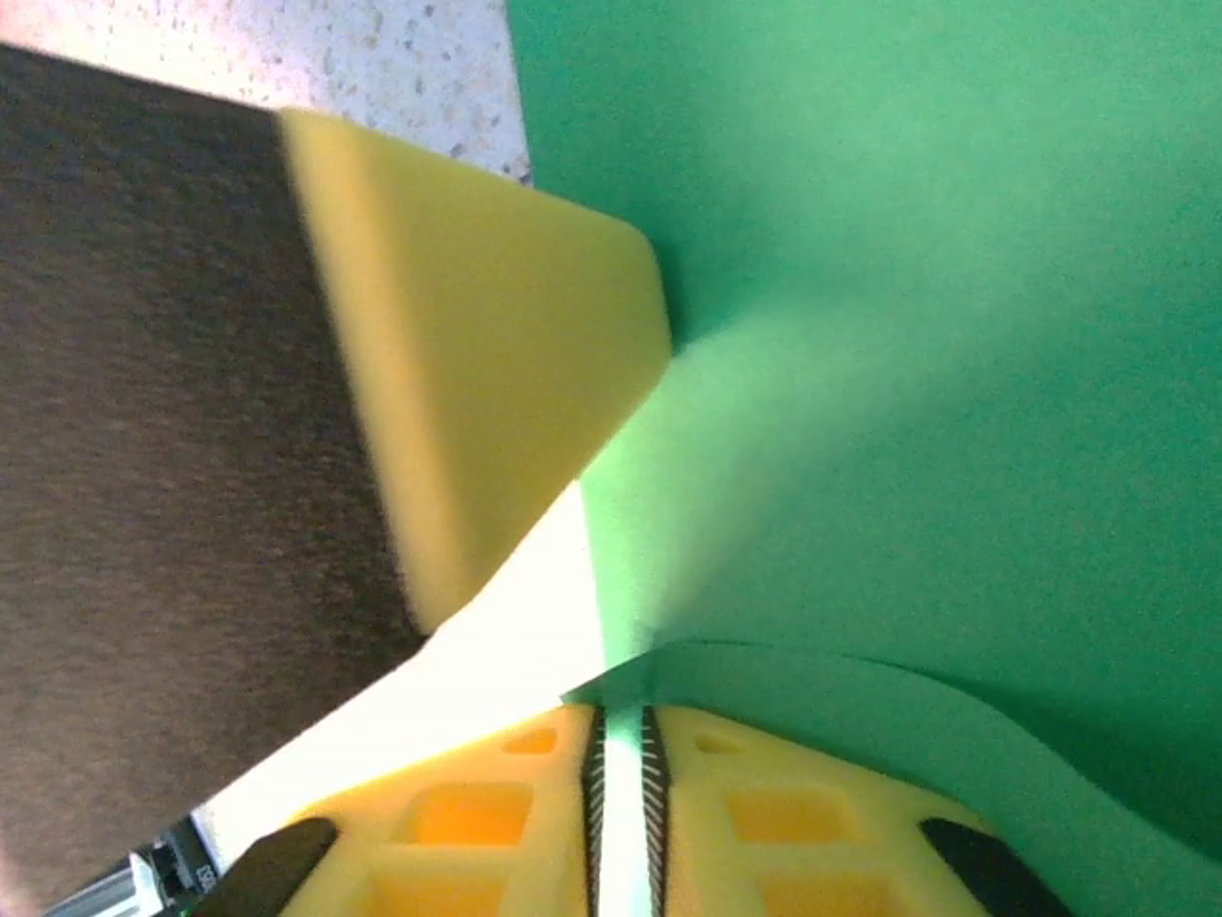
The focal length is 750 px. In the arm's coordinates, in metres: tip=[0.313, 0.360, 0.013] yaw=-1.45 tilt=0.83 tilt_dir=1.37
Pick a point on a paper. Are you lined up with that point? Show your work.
Paper: at (898, 344)
Spot straight below the gripper: (634, 738)
Gap right in the picture ≈ 0.029 m
Gap up in the picture ≈ 0.050 m
Picture right, in the arm's axes = (cos(yaw), sin(yaw)) = (cos(-1.45), sin(-1.45)) = (0.121, -0.993)
Picture up, in the arm's axes = (-sin(yaw), cos(yaw)) = (0.993, 0.121)
Move = gap right * picture right + gap up * picture up = 0.029 * (0.121, -0.993) + 0.050 * (0.993, 0.121) = (0.053, -0.023) m
Target = tip + move = (0.313, 0.360) + (0.053, -0.023) = (0.366, 0.337) m
Distance to move = sqrt(0.053^2 + (-0.023)^2) = 0.058 m
Lined up (within 0.02 m)? 0.058 >= 0.02, so no
